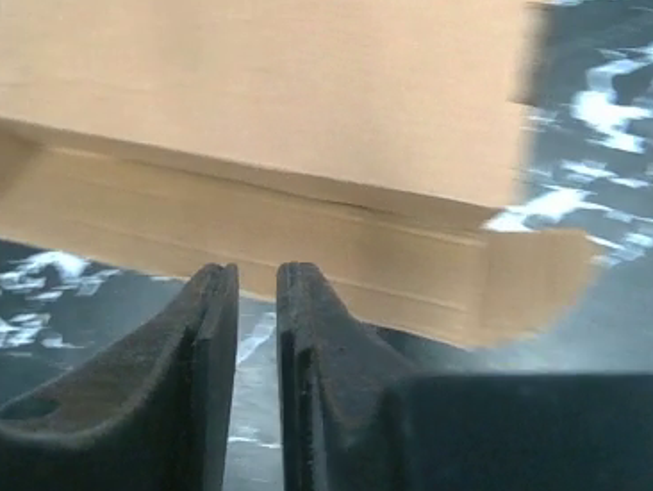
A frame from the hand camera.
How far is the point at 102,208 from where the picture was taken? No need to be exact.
around 26 cm
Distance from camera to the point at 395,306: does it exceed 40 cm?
no
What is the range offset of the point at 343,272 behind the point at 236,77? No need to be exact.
around 4 cm
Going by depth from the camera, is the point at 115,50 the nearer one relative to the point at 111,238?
yes
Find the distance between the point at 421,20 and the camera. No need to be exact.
around 20 cm
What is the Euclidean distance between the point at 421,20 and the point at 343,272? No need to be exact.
around 9 cm
